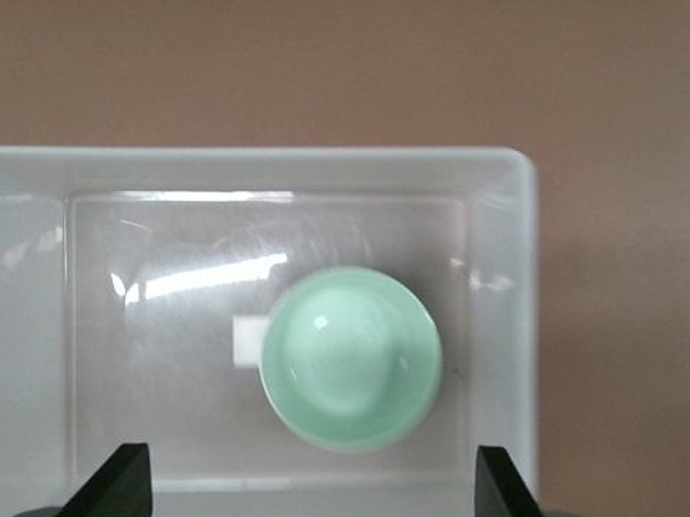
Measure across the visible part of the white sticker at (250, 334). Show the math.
Actual size ≈ 3.7 cm
Opposite edges: (250, 316), (250, 366)
Size in pixels = 366 - 316 = 50 px
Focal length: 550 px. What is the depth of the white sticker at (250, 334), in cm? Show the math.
Distance = focal length * actual size / size in pixels = 550 * 3.7 / 50 = 40.7 cm
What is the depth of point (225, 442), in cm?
41.3
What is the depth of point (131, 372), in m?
0.41
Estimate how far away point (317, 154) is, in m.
0.31
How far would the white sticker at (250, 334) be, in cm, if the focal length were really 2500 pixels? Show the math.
Distance = focal length * actual size / size in pixels = 2500 * 3.7 / 50 = 185.0 cm
